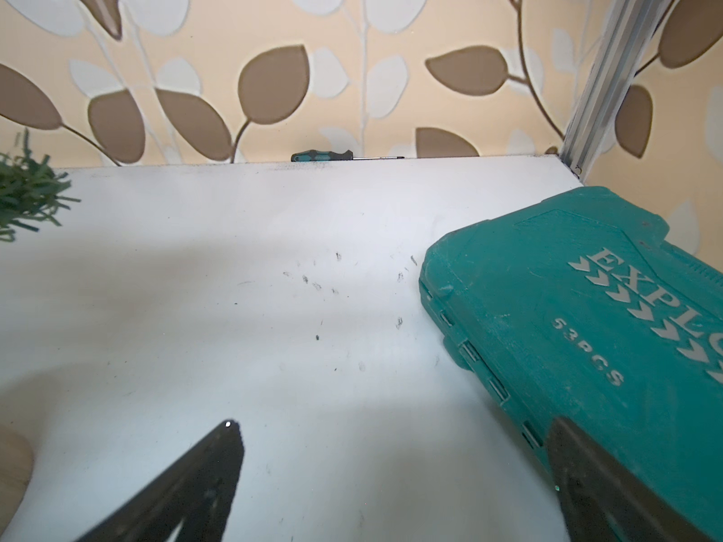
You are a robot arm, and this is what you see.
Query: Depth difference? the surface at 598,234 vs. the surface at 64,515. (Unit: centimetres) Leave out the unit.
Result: 4
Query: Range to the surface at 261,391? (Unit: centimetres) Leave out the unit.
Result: 21
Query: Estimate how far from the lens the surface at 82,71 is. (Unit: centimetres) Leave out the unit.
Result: 40
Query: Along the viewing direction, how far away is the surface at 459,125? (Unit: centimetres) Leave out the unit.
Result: 43
